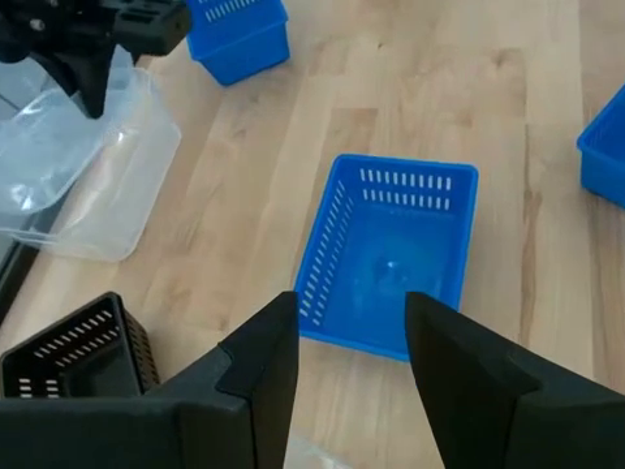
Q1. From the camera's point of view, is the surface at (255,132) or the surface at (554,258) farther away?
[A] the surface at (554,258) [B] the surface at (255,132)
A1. B

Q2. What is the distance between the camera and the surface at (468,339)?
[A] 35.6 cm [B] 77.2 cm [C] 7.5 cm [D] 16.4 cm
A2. C

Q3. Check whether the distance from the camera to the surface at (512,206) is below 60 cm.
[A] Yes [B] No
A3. A

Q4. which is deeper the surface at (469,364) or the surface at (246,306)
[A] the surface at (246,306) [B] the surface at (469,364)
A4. A

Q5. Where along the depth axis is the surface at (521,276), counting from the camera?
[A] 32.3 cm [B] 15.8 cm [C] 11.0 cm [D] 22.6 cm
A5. A

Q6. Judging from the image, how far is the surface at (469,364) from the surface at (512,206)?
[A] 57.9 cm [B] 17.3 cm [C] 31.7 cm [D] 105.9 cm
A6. C

